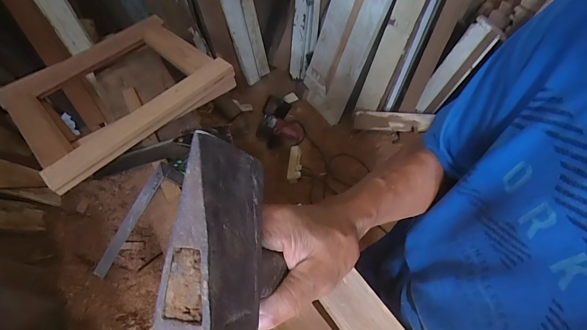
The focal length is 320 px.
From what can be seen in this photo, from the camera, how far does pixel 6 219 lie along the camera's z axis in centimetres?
113.8

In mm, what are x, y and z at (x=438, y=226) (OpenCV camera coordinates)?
(167, 71, 370)

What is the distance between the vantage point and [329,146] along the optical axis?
1.63 meters

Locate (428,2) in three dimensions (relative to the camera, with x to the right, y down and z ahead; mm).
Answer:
(650, -783, 1539)

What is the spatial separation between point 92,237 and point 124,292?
0.28 meters

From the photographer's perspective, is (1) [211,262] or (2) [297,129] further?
(2) [297,129]

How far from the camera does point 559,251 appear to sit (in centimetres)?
22.6

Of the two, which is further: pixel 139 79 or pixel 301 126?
pixel 301 126

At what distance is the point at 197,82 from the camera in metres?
0.81

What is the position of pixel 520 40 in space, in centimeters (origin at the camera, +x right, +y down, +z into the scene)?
(19.1, -10.5, 27.0)

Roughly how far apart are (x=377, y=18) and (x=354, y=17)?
26.3 centimetres

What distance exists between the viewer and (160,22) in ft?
2.96

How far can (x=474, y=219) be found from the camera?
30.9 centimetres

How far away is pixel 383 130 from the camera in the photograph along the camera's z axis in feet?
5.66

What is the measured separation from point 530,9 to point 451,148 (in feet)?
4.70

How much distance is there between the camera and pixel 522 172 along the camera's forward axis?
0.826ft

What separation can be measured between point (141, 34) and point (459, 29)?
152.0 cm

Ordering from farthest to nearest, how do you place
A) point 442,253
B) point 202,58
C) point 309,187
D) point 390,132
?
point 390,132 → point 309,187 → point 202,58 → point 442,253

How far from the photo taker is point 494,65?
301 millimetres

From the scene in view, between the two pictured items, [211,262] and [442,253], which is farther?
[442,253]

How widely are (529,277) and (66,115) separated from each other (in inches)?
69.82

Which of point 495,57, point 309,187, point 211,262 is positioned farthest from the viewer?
point 309,187

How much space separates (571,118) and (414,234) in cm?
24.2
